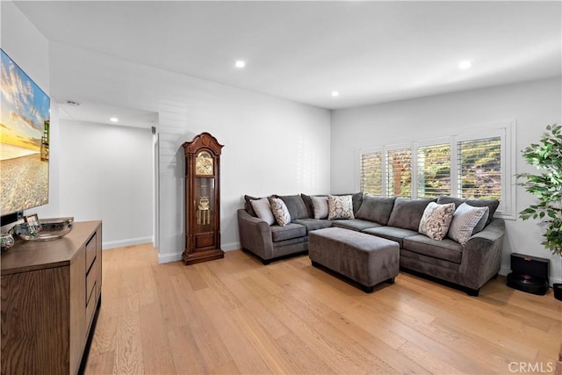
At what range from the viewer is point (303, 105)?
15.8 feet

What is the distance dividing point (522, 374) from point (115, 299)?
334 centimetres

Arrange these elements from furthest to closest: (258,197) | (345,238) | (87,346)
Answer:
1. (258,197)
2. (345,238)
3. (87,346)

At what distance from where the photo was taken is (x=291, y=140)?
468cm

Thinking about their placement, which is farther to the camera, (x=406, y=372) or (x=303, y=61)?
(x=303, y=61)

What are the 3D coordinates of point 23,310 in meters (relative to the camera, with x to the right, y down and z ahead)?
(-1.19, 0.57, 1.07)

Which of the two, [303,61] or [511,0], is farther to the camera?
[303,61]

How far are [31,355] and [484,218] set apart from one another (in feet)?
13.3

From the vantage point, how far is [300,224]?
3.83 m

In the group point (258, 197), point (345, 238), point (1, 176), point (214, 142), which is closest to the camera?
point (1, 176)

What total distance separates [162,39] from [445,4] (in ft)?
8.93

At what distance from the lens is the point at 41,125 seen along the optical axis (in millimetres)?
1909

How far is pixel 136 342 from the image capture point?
5.73 ft

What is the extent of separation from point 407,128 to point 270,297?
142 inches

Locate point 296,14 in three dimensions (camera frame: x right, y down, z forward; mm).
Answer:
(138, -1552, 2064)

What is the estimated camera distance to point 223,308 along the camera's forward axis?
7.19 ft

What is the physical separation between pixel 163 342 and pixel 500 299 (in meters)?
3.24

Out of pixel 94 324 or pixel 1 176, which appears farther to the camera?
pixel 94 324

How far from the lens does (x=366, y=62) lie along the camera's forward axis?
9.46 ft

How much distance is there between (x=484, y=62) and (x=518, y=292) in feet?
8.59

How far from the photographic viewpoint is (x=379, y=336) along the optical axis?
1801 millimetres

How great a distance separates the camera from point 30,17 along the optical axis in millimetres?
2146

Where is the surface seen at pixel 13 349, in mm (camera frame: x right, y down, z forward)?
(-1219, 741, 1049)
